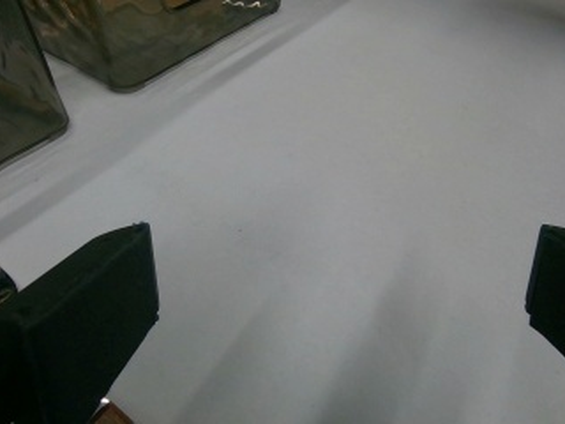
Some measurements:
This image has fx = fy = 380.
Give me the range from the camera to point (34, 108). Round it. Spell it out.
Seventeen centimetres
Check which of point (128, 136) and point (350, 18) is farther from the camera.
Point (350, 18)
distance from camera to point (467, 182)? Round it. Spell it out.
Nineteen centimetres
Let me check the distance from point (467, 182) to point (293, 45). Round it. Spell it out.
Fourteen centimetres
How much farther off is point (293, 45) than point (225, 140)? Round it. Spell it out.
Six centimetres
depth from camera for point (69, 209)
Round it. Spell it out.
Sixteen centimetres
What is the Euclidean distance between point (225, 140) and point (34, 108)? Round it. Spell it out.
Eight centimetres
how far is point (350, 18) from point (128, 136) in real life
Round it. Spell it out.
Twenty centimetres
